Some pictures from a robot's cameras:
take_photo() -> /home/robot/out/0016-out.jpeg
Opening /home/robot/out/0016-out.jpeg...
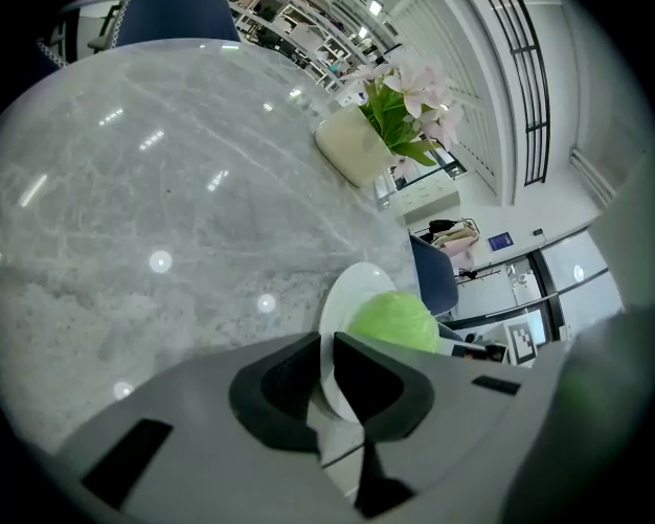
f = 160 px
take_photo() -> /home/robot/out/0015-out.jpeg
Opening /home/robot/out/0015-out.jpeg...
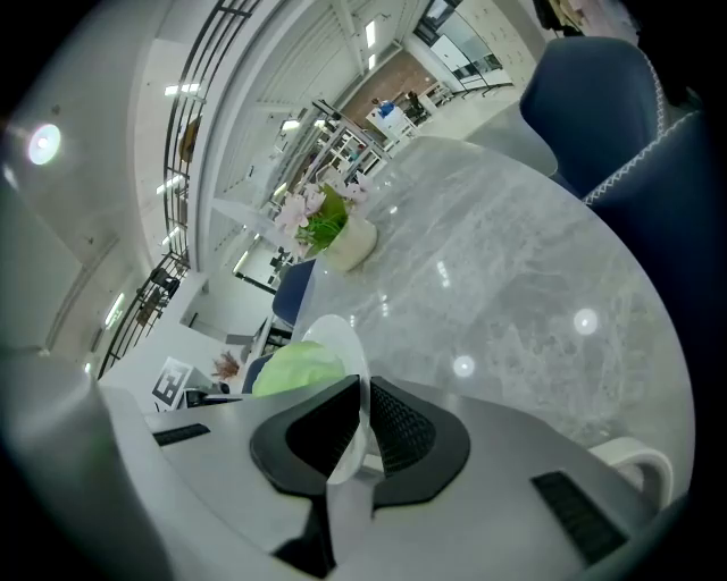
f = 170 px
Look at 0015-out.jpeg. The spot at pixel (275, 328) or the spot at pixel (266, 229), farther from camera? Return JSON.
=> {"value": "spot at pixel (266, 229)"}
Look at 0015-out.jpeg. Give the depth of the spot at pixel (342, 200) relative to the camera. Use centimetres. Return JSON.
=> {"value_cm": 30.6}
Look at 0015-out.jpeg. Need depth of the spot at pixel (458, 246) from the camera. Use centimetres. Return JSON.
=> {"value_cm": 18.8}
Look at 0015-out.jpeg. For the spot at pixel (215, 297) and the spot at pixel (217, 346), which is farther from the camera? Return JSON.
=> {"value": "spot at pixel (215, 297)"}
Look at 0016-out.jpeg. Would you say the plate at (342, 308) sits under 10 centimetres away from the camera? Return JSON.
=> {"value": false}
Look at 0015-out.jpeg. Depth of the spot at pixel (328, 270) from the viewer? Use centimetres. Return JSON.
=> {"value_cm": 53.7}
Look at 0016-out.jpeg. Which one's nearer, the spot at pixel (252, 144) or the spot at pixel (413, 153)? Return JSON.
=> {"value": "spot at pixel (252, 144)"}
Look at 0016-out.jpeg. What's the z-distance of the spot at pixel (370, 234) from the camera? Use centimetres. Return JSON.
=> {"value_cm": 23.4}
